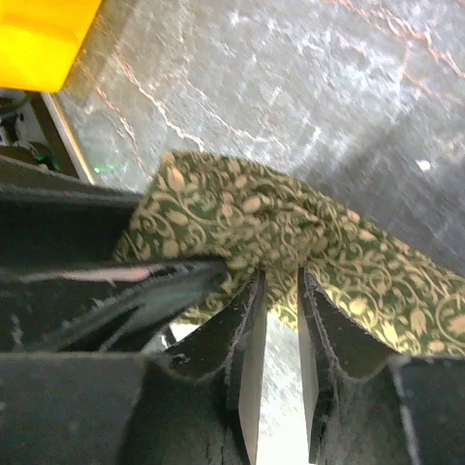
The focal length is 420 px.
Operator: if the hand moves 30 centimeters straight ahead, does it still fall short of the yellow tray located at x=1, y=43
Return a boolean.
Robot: false
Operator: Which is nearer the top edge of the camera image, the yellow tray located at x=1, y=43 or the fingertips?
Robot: the yellow tray located at x=1, y=43
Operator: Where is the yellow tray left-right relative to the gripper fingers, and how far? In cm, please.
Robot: left by 14.4 centimeters
